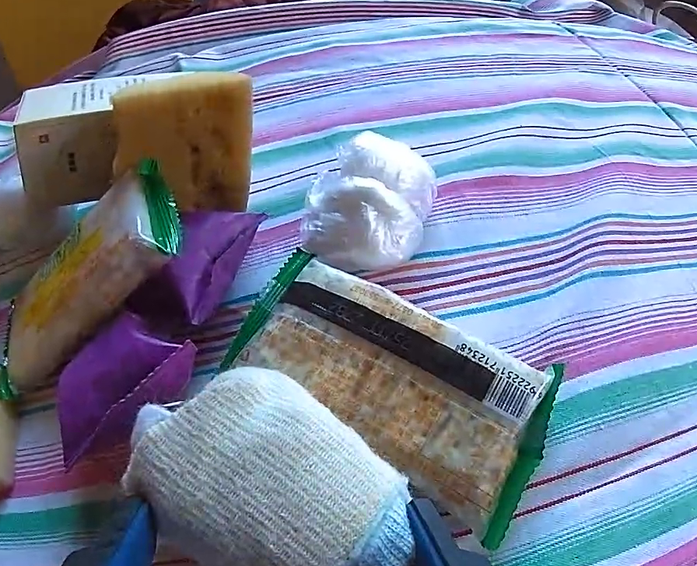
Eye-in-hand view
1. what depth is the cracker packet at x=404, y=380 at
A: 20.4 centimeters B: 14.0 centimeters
B
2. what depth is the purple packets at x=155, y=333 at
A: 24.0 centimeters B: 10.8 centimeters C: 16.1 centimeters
C
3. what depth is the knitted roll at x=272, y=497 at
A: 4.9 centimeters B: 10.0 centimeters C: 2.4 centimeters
B
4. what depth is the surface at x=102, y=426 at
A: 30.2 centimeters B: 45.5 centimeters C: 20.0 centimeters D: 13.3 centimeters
D
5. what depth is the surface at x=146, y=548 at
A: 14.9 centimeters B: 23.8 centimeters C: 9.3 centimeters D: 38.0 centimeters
C
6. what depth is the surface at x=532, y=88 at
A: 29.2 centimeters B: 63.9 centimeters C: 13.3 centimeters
A
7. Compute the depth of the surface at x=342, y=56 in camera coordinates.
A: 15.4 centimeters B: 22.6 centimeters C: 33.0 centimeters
C
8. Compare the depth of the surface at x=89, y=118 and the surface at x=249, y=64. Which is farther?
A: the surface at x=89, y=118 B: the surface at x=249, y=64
B
